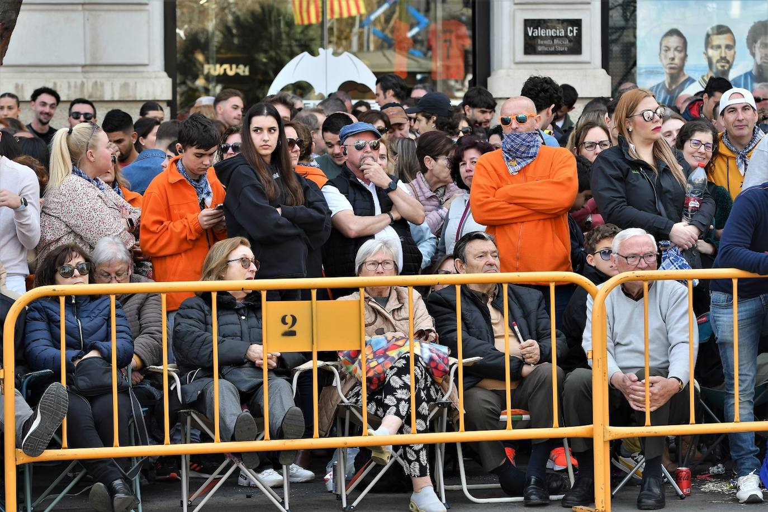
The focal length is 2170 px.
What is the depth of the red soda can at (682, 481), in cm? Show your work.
Opposite edges: (684, 467), (685, 495)
Physical size: about 17.0 cm
Size in the image = sqrt((685 - 684)^2 + (495 - 467)^2) = 28 px
Depth = focal length * physical size / size in the image = 2170 * 17.0 / 28 = 1317.5 cm
